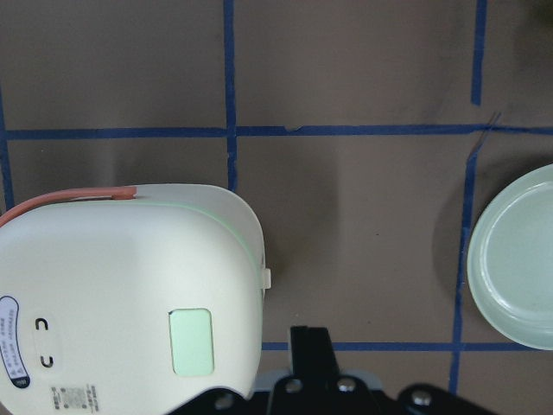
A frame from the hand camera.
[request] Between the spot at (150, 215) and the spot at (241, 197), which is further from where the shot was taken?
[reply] The spot at (241, 197)
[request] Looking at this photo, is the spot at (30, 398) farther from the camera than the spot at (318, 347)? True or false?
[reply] True
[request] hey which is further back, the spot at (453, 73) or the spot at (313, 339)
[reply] The spot at (453, 73)
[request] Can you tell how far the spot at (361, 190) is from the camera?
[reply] 0.416 meters
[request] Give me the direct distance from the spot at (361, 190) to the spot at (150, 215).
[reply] 0.235 meters
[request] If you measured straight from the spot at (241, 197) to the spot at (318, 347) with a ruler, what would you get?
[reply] 0.291 meters
